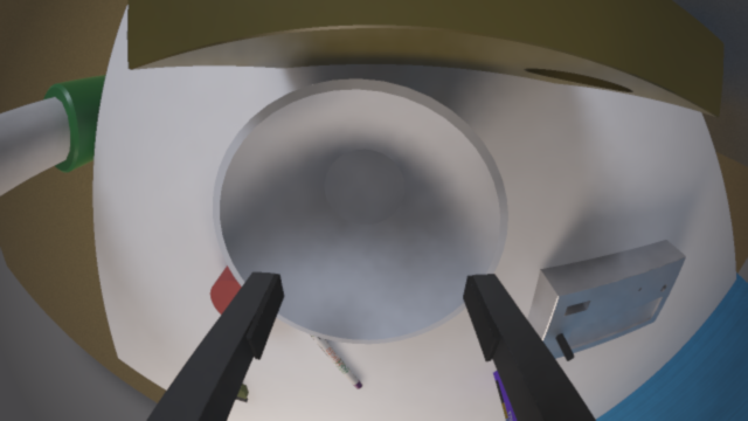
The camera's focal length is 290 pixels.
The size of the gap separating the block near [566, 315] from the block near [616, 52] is 14.8 cm.
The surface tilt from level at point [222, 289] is 0°.
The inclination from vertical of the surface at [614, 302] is 90°.
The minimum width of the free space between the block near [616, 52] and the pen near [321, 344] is 19.5 cm.
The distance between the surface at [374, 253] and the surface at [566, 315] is 16.9 cm.
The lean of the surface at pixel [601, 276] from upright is 0°.
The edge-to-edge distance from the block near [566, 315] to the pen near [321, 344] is 17.9 cm.
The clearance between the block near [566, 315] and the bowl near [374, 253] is 9.9 cm.
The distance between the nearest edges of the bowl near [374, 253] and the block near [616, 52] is 0.9 cm.
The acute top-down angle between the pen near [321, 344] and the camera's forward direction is 26°.
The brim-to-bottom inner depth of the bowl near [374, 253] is 6.7 cm.
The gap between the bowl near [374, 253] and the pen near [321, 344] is 8.3 cm.
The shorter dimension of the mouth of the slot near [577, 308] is 1.2 cm.
